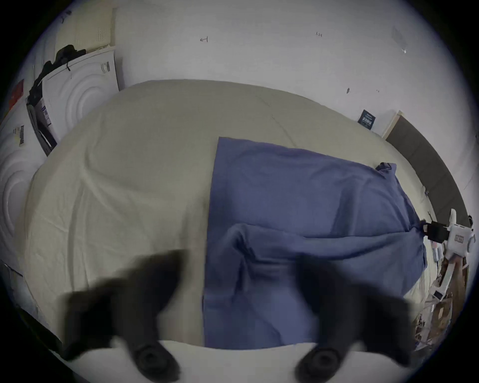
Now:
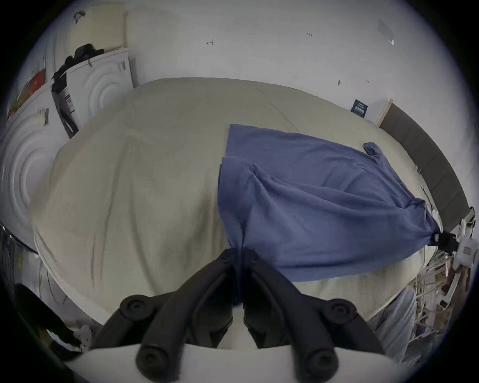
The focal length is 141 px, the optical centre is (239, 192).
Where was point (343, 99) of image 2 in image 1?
[350, 109]
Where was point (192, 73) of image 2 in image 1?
[183, 74]
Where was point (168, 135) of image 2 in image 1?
[121, 188]
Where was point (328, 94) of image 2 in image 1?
[335, 103]
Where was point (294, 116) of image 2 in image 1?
[305, 142]
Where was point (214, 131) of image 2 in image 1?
[185, 185]
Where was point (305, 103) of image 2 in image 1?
[314, 117]
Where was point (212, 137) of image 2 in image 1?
[179, 199]
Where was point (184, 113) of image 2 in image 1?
[151, 141]
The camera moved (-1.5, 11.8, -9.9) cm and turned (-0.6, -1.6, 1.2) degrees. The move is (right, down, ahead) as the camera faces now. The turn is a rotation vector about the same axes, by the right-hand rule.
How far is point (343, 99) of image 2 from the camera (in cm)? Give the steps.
Match in image 1: (350, 109)
Lens distortion: too large to triangulate
Depth ≈ 78.6 cm
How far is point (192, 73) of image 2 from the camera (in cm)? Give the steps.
Match in image 1: (183, 74)
Lens distortion: too large to triangulate
Depth ≈ 74.9 cm
